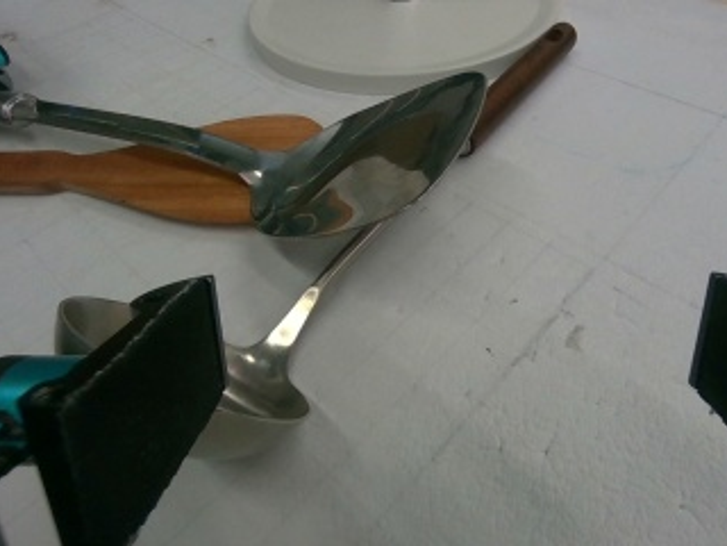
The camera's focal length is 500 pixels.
Operator: Tell which is farther away: the brown wooden handle near x=525, y=69 or the small steel ladle near x=253, y=387.
Robot: the brown wooden handle
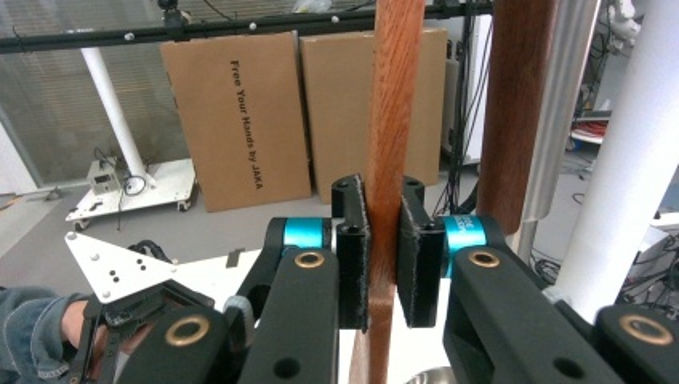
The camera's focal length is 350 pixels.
Operator: Tell which is farther away: the metal handle near x=564, y=96 or the darker wooden handle near x=516, y=103.
Robot: the metal handle
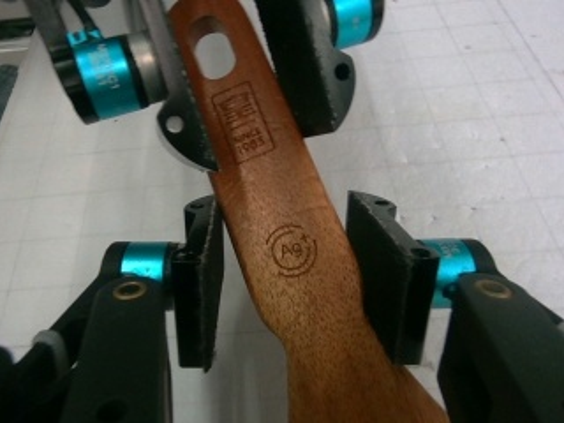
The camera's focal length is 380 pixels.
Operator: Tell which is farther away: the handle near x=288, y=256 or pixel x=80, y=131.
Robot: pixel x=80, y=131
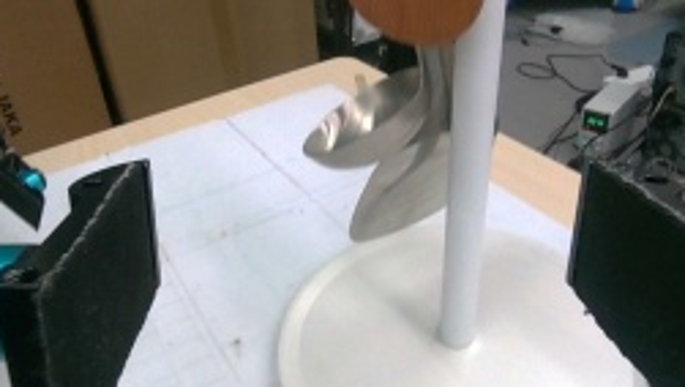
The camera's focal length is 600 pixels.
Operator: Tell which is farther away: the pole near x=473, y=94 or pixel x=538, y=42.
Robot: pixel x=538, y=42
